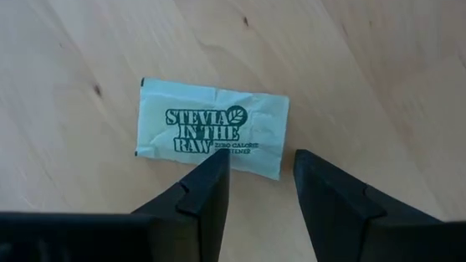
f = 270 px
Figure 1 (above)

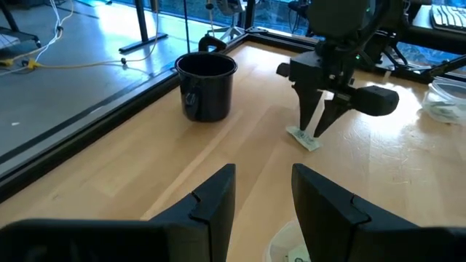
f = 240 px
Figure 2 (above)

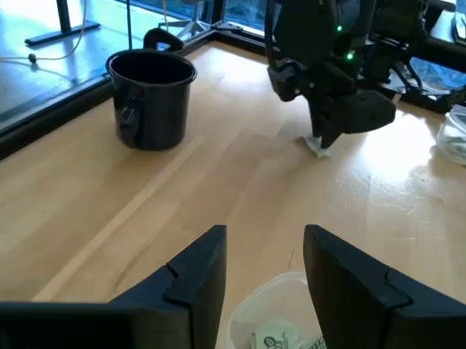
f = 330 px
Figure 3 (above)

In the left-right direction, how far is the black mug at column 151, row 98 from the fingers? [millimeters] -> It's 90 millimetres to the left.
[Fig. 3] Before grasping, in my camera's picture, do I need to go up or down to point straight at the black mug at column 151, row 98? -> It has to go up to point at the black mug at column 151, row 98.
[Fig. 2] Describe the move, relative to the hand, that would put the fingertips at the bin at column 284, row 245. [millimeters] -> To get to the bin at column 284, row 245: 43 millimetres to the right, 145 millimetres down and 101 millimetres forward.
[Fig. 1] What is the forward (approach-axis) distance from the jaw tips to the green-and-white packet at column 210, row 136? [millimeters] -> 6 millimetres along the approach axis.
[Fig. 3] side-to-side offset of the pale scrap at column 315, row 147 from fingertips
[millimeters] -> 120 millimetres to the right, more or less.
